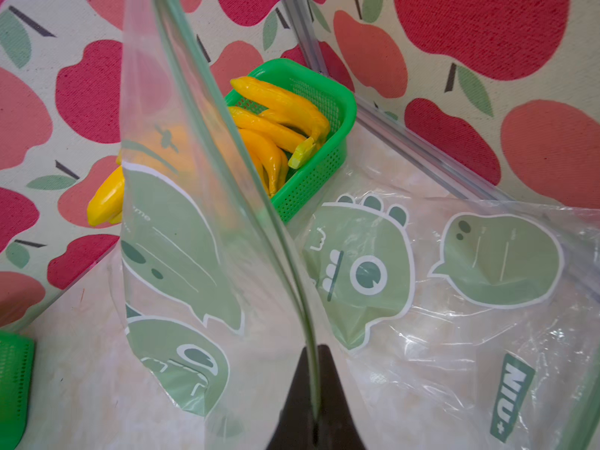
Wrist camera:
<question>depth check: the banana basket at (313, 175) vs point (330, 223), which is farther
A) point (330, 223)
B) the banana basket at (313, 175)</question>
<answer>B</answer>
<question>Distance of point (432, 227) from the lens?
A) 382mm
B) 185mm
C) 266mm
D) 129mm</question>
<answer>C</answer>
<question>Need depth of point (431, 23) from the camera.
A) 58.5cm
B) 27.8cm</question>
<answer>B</answer>
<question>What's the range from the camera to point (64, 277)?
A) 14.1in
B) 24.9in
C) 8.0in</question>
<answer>B</answer>
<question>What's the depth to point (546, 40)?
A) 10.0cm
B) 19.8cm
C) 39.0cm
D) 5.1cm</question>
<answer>B</answer>
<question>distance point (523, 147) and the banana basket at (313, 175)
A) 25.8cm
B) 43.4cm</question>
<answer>A</answer>
